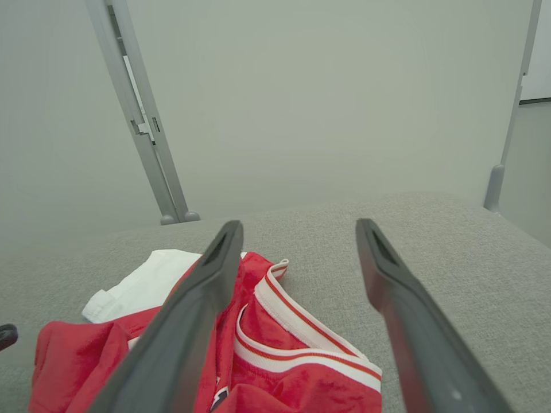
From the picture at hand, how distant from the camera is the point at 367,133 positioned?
740 mm

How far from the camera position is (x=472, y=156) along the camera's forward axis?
78.9cm

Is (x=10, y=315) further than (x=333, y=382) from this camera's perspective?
Yes

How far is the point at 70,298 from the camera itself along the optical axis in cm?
32.0

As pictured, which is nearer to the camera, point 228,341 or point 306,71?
point 228,341

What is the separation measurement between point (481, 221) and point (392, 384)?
0.28m

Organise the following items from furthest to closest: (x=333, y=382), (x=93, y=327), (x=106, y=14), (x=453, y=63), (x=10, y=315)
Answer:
(x=453, y=63) → (x=106, y=14) → (x=10, y=315) → (x=93, y=327) → (x=333, y=382)

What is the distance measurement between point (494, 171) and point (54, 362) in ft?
3.40

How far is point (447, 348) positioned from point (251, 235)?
0.34 meters

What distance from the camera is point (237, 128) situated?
0.71 m

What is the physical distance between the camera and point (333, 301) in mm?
268

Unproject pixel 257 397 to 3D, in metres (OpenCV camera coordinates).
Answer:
(-0.010, 0.115, 0.169)

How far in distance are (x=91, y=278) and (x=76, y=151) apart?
498 millimetres

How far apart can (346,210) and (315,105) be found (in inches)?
14.70

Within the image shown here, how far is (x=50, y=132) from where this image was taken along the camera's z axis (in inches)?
26.86

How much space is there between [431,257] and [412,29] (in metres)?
0.60

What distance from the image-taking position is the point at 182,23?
606mm

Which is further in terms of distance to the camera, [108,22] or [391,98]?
[391,98]

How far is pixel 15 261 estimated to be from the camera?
0.42m

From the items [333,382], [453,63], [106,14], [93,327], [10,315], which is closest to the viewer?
[333,382]

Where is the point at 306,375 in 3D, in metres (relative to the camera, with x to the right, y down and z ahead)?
(0.020, 0.108, 0.179)

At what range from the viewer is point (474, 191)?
839 millimetres

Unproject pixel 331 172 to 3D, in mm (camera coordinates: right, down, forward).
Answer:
(157, -93, 779)
